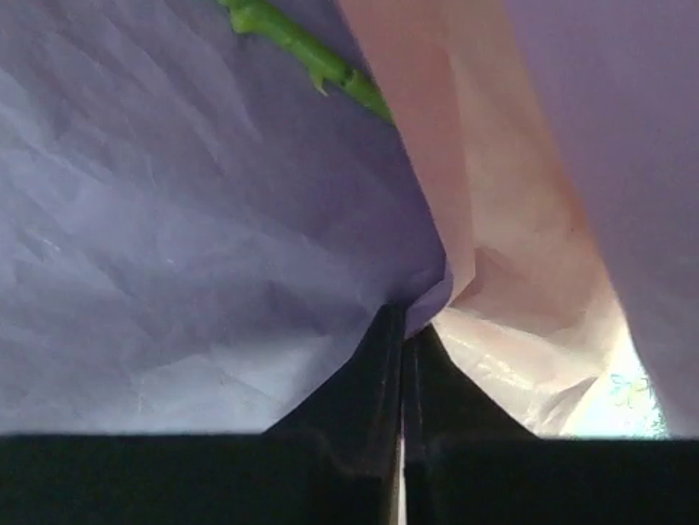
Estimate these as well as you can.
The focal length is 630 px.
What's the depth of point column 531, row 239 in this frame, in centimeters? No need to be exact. 15 cm
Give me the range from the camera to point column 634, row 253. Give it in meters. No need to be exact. 0.14 m
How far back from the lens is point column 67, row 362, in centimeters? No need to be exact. 12 cm
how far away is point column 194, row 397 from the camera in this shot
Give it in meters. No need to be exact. 0.14 m
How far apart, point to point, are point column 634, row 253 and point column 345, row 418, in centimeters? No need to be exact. 9 cm
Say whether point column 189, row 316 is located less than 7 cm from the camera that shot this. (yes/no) no
